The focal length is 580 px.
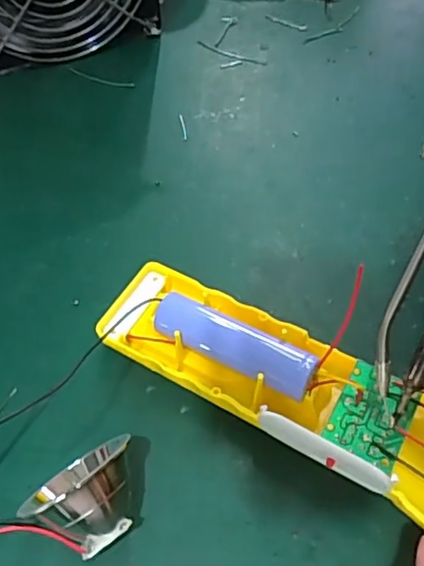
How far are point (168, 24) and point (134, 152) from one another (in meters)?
0.12

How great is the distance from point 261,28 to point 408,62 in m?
0.10

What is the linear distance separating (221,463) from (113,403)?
5.2 cm

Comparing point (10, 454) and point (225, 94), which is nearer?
point (10, 454)

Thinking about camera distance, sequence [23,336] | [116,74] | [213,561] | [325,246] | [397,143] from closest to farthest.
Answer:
1. [213,561]
2. [23,336]
3. [325,246]
4. [397,143]
5. [116,74]

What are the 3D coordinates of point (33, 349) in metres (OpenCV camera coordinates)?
(-0.078, 0.029, 0.251)

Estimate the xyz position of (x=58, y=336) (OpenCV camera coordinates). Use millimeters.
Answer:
(-68, 24, 254)

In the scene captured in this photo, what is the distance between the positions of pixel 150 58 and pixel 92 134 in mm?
71

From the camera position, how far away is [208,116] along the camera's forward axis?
33.2 cm

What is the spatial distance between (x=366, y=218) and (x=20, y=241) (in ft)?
0.57

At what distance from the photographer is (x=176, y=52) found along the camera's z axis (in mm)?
365

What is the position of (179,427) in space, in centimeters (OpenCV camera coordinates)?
(-1.3, 5.8, 23.4)

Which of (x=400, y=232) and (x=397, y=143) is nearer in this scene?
(x=400, y=232)

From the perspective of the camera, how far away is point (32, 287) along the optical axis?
271mm

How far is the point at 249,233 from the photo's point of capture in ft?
0.94

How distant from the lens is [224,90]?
0.34 meters

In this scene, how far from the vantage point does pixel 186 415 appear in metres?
0.24

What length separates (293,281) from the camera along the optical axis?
27.1 cm

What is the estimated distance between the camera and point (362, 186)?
30.3 cm

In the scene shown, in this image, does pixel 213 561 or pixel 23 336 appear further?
pixel 23 336

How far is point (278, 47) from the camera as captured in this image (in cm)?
36.5

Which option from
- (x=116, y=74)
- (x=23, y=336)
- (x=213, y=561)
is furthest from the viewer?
(x=116, y=74)

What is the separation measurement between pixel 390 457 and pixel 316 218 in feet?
0.43
